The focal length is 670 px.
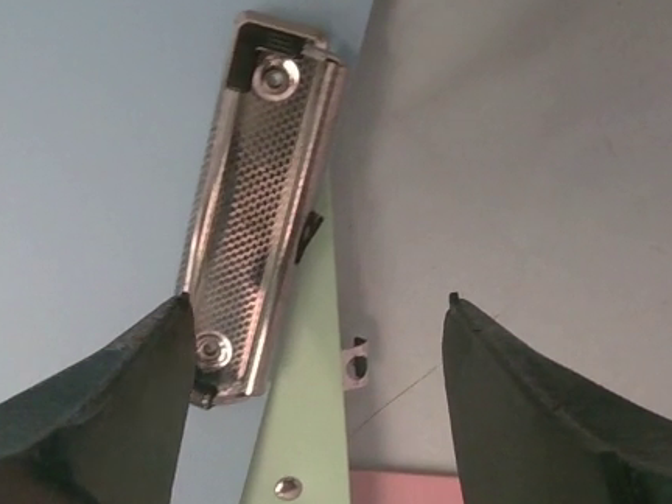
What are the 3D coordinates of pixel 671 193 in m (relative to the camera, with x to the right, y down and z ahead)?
(0.097, -0.017, 0.196)

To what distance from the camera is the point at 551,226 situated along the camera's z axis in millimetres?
195

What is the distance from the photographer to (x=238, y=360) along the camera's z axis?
178mm

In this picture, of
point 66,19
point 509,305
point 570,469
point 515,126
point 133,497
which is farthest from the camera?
point 509,305

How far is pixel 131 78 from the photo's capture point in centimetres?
16.1

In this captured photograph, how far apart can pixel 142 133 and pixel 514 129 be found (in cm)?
9.9

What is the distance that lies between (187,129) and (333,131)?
3.6cm

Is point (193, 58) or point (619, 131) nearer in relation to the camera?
point (193, 58)

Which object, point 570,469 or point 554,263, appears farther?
point 554,263

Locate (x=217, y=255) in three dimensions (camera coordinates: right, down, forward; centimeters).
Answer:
(-3.1, 0.1, 17.2)

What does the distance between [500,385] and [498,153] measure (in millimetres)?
99

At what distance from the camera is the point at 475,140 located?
0.603 feet

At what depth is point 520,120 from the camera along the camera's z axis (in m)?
0.183

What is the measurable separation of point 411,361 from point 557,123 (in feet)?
0.267

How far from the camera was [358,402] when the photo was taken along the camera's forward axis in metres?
0.209

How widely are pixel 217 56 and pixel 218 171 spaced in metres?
0.028

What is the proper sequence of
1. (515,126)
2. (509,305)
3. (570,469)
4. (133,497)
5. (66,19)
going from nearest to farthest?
(570,469) → (133,497) → (66,19) → (515,126) → (509,305)

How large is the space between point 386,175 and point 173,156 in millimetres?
57

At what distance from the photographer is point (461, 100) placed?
0.179 metres

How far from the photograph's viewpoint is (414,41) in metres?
0.172

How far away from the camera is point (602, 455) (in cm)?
6.9

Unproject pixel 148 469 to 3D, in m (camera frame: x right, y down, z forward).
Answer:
(-0.030, 0.035, 0.108)

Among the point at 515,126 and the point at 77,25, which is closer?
the point at 77,25
